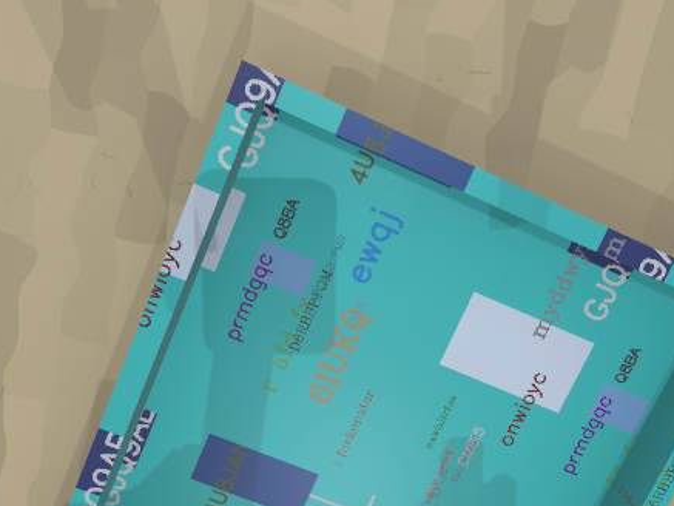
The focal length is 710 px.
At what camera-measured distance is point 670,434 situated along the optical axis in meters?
0.216

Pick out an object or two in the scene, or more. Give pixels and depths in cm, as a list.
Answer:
- tray [390,394]: 23.1 cm

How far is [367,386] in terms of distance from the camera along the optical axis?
0.230 metres

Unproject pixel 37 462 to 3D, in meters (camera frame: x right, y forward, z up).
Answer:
(-0.098, 0.239, -0.069)

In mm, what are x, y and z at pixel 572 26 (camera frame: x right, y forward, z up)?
(71, 213, 68)

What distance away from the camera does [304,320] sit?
22.6cm

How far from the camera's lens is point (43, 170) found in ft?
0.728

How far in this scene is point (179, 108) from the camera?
0.218 meters

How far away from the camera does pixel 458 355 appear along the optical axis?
0.228 m

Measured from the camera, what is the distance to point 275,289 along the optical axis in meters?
0.225

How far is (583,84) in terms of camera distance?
0.215 meters

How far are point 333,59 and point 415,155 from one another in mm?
43
